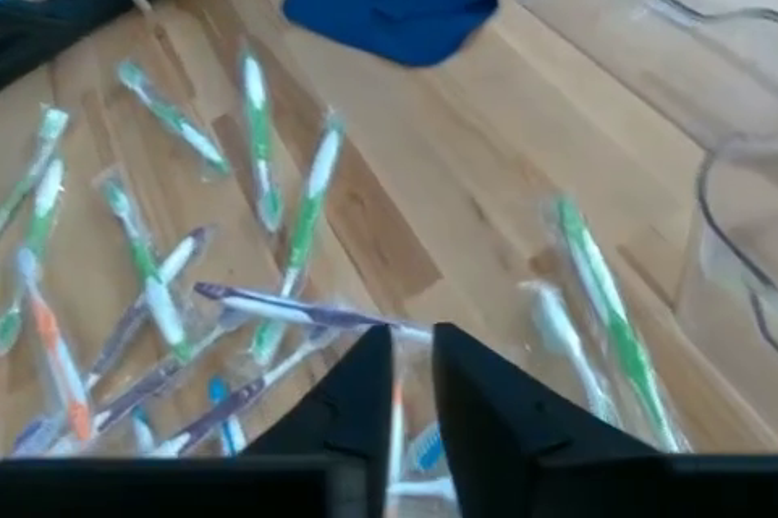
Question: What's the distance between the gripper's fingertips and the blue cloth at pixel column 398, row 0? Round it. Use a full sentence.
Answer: Measured from the fingertips, the blue cloth at pixel column 398, row 0 is 15 in away.

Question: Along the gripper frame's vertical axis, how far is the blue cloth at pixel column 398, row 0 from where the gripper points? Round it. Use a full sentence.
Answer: The up/down move of the end effector in its own frame that lines it up with the blue cloth at pixel column 398, row 0 is 4 in up.

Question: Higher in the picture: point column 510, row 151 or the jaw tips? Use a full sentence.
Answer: Point column 510, row 151 is higher in the picture.

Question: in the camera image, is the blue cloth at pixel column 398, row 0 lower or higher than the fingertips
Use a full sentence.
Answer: The blue cloth at pixel column 398, row 0 is higher in the camera image.

